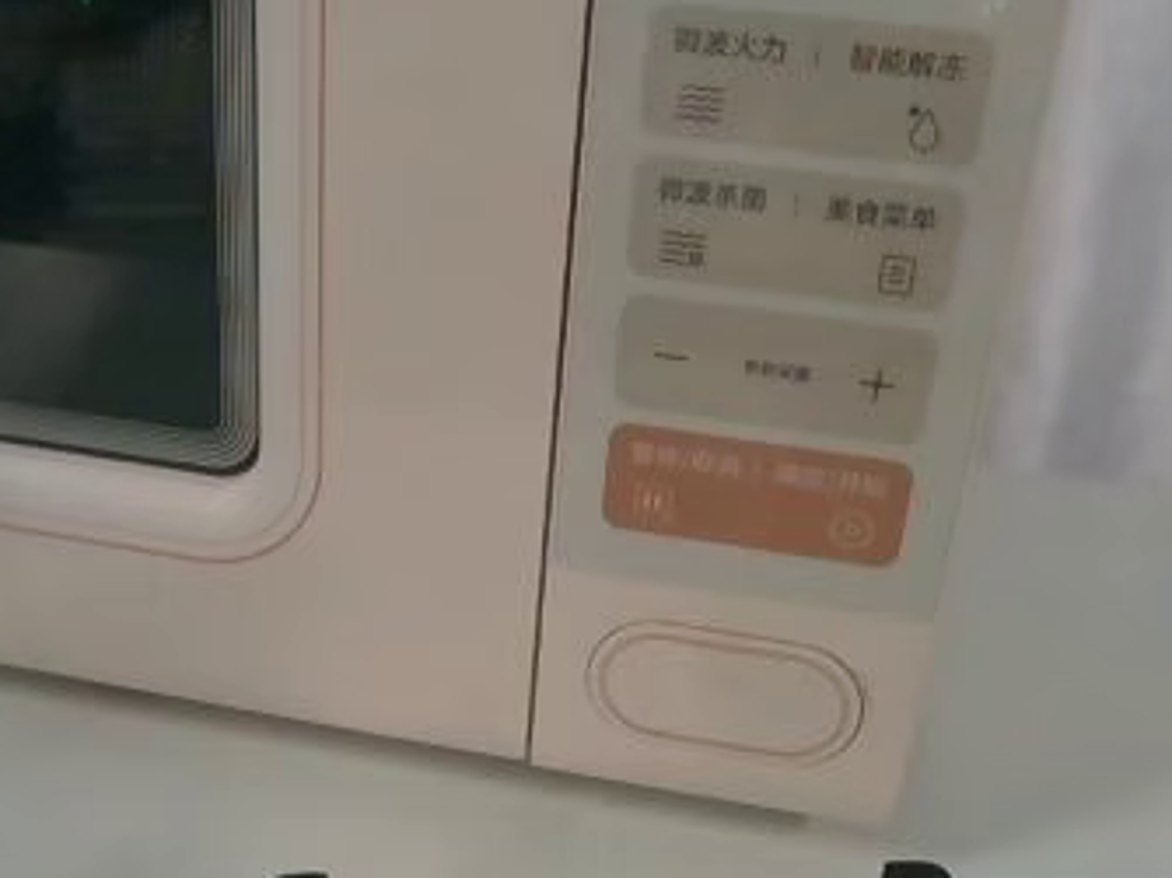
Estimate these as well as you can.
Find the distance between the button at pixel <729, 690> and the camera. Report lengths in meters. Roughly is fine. 0.29 m.
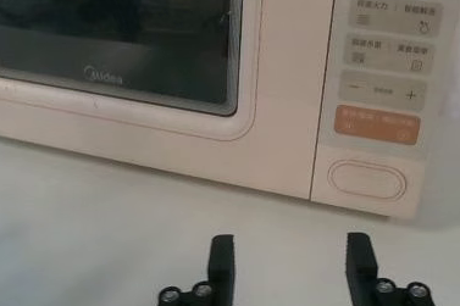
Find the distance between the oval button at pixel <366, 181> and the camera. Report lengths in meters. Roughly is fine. 0.36 m.
